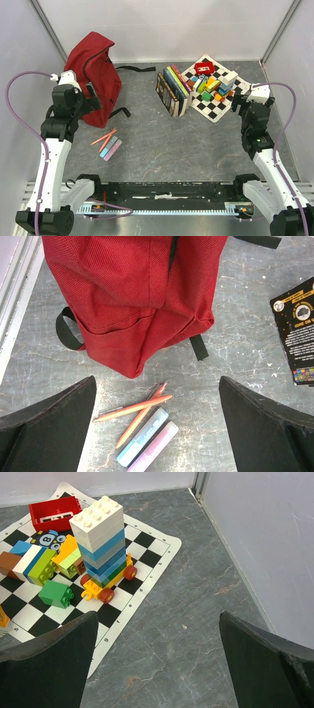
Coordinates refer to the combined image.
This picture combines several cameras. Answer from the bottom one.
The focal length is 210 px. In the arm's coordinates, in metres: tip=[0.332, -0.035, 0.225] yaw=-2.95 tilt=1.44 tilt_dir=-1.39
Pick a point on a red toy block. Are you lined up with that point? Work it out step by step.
Red toy block: at (54, 514)
Spot straight below the gripper: (148, 672)
Gap right in the image ≈ -0.222 m
Gap up in the image ≈ 0.330 m
Image right, in the arm's axes = (cos(yaw), sin(yaw)) = (cos(-2.95), sin(-2.95)) = (-0.982, -0.190)
Image up, in the arm's axes = (-sin(yaw), cos(yaw)) = (0.190, -0.982)
Move = gap right × image right + gap up × image up = -0.222 × (-0.982, -0.190) + 0.330 × (0.190, -0.982) = (0.281, -0.282) m
New position = tip + move = (0.332, -0.035) + (0.281, -0.282) = (0.613, -0.317) m
Distance to move = √(0.281² + (-0.282)²) = 0.398 m
Lined up (within 0.02 m)? 0.398 ≥ 0.02, so no
